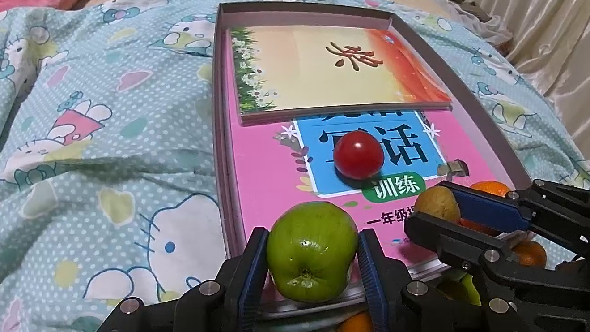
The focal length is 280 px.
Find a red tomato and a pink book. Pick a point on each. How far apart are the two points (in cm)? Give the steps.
Red tomato: at (358, 155), depth ≈ 16.6 cm
Pink book: at (260, 180), depth ≈ 17.0 cm
Gap in the image plane ≈ 6.2 cm
Depth gap = 17.0 - 16.6 = 0.4 cm
Distance = sqrt(gap in the image plane^2 + depth gap^2) = sqrt(6.2^2 + 0.4^2) = 6.2 cm
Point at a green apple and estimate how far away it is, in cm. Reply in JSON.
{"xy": [311, 254], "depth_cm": 9.9}
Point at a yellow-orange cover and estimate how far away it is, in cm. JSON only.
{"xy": [335, 72], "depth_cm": 23.7}
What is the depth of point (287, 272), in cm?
10.0
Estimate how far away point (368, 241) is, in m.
0.11
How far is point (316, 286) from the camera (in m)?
0.10
